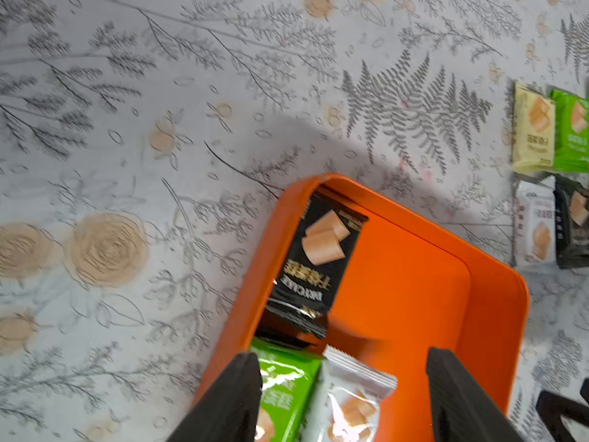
Q: To get the white packet at pixel (350, 390) sharp after focusing on the green cookie packet at pixel (572, 128), would the focus have to move farther out?
A: no
Q: Coming at the green cookie packet at pixel (572, 128) from the side opposite the gripper: is that from the left or right in the image?
A: right
Q: To check whether a tray fits between them, you run a ruler from the green cookie packet at pixel (572, 128) toward the white packet at pixel (350, 390). Which way in the picture does it point, left or right?
A: left
Q: Does reaching the black packet at pixel (305, 289) with the camera take a longer move than reaching the green cookie packet at pixel (572, 128)?
A: no
